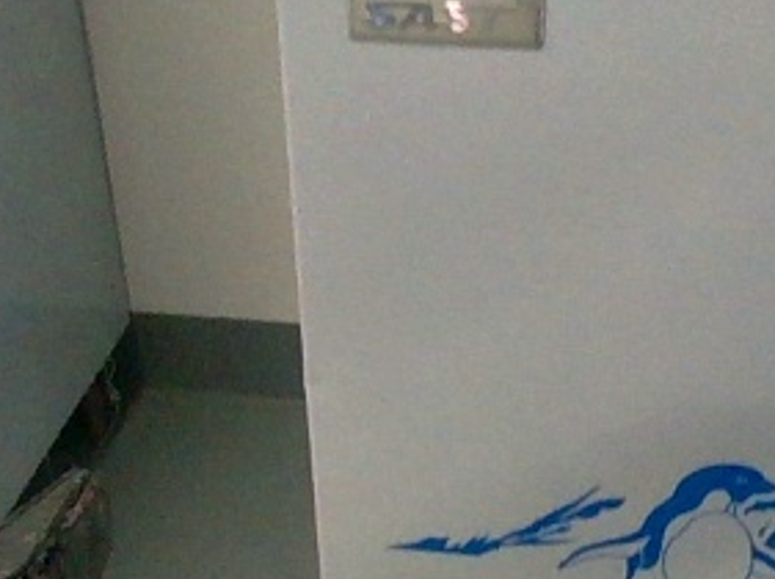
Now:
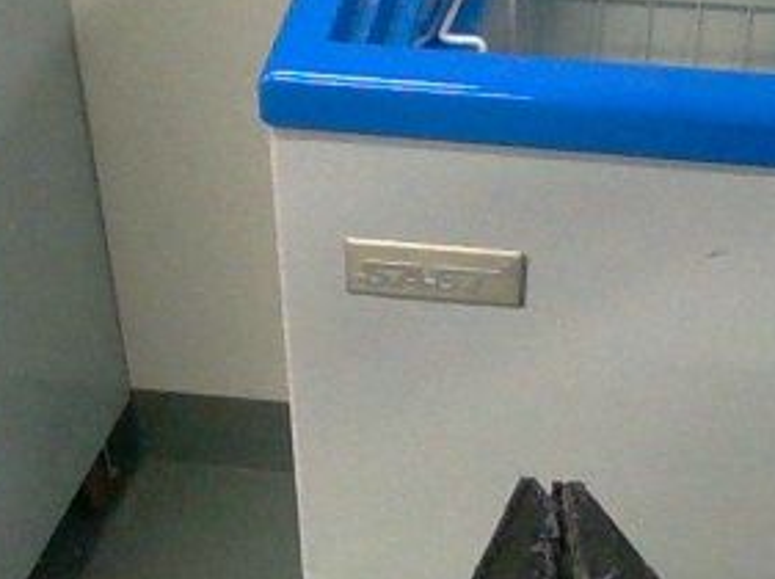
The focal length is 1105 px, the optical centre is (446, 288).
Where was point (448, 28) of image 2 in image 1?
out of view
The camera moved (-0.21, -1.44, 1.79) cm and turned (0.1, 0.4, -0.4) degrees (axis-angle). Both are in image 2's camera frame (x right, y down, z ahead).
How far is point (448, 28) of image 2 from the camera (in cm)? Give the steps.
Match in image 1: out of view, so can't triangulate
Depth ≈ 51.7 cm
